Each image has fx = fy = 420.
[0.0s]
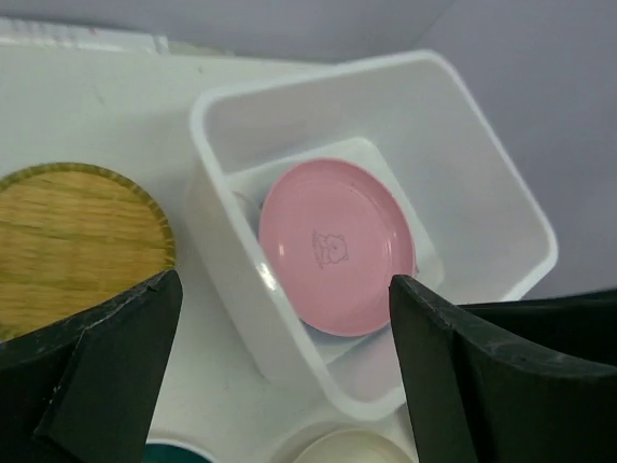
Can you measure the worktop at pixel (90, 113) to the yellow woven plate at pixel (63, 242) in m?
0.149 m
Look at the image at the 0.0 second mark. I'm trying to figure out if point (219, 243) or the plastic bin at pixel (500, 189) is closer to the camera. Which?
point (219, 243)
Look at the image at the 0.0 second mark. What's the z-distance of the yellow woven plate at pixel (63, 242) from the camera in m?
0.379 m
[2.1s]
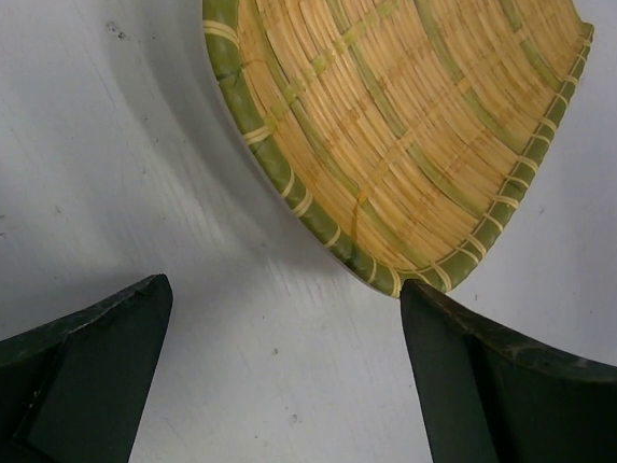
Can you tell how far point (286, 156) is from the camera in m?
0.144 m
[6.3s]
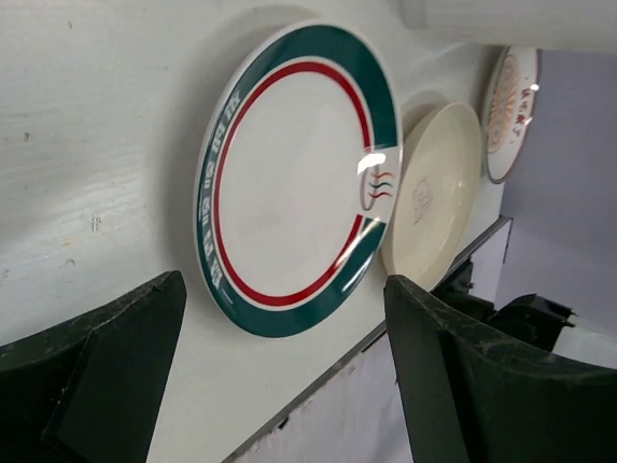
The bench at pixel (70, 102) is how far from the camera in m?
0.165 m
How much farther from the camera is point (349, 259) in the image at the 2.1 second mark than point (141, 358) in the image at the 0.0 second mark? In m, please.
0.038 m
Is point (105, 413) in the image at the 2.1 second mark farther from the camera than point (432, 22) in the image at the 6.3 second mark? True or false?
false
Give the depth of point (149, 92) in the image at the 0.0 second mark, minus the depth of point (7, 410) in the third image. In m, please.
0.421 m
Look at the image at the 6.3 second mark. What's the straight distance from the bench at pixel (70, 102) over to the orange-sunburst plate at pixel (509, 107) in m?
0.592 m
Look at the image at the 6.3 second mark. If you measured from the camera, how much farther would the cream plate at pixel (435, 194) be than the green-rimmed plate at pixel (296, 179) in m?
0.188 m
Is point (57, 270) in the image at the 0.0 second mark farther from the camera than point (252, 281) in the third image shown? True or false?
true
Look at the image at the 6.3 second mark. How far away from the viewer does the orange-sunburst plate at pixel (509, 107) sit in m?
0.602 m
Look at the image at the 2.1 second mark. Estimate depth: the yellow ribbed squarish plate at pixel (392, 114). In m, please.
0.193 m
